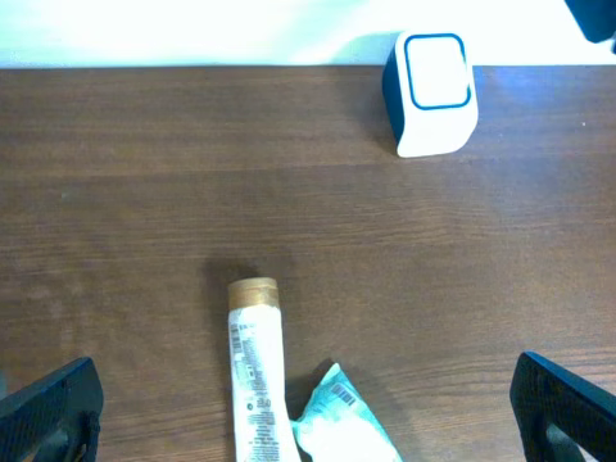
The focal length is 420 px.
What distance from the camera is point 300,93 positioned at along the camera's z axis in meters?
0.522

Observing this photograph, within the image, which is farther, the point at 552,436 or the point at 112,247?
the point at 112,247

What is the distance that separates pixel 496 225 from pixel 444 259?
0.083 meters

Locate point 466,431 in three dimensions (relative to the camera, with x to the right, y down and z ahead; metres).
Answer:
(0.156, 0.198, 0.406)

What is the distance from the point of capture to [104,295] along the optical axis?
16.12 inches

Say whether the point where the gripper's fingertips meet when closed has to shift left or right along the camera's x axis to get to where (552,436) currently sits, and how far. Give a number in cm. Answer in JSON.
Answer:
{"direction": "right", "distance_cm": 4.8}

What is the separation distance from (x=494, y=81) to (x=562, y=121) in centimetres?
10.6

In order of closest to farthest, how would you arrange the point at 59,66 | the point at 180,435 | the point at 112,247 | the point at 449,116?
the point at 180,435, the point at 112,247, the point at 449,116, the point at 59,66

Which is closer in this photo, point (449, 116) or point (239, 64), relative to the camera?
point (449, 116)

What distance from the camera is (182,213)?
1.475ft

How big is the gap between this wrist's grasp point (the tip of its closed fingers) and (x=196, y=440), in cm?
33.5

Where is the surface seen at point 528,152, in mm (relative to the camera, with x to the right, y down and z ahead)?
(285, -102, 534)

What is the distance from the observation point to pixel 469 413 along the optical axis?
0.412m

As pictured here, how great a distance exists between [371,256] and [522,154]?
0.253 metres

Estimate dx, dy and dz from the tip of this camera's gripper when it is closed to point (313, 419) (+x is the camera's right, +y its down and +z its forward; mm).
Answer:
(5, 128, 263)

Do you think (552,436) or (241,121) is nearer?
(552,436)

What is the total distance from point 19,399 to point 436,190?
18.80 inches

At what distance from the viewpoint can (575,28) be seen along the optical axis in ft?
1.745

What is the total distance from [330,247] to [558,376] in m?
0.379

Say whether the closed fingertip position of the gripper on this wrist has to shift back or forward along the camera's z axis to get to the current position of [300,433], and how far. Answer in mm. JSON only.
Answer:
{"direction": "forward", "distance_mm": 259}

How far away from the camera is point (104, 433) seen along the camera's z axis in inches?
14.49

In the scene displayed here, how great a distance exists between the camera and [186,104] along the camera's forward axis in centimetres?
49.6

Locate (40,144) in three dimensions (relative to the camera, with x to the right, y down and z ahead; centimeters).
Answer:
(-29.4, -9.5, 45.7)

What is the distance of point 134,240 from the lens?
1.420ft

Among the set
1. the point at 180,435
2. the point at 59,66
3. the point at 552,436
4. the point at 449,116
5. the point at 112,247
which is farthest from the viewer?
the point at 59,66

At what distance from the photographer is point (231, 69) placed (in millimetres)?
521

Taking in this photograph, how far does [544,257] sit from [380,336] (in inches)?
8.84
